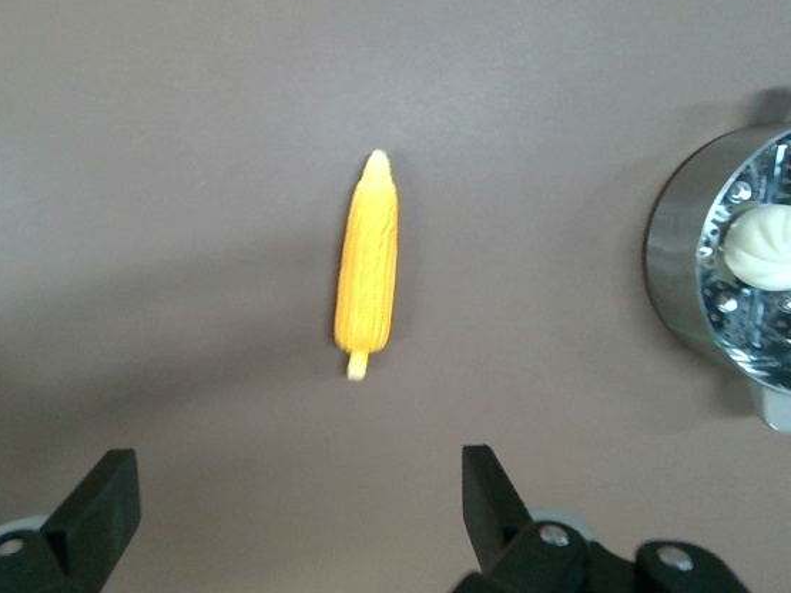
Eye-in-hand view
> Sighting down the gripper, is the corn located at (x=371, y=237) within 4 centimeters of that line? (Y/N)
N
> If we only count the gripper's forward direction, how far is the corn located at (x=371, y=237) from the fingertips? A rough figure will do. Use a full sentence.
In the pointing direction, the distance still to close between the jaws and the corn located at (x=371, y=237) is 0.32 meters.
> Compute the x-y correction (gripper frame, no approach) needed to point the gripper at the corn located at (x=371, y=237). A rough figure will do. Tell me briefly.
You'd move 0.04 meters to the right and 0.04 meters up.
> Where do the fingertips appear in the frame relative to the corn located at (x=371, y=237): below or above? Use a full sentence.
In the frame, the fingertips are below the corn located at (x=371, y=237).
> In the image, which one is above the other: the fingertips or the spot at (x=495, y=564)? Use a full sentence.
The fingertips appear above the spot at (x=495, y=564) in the image.
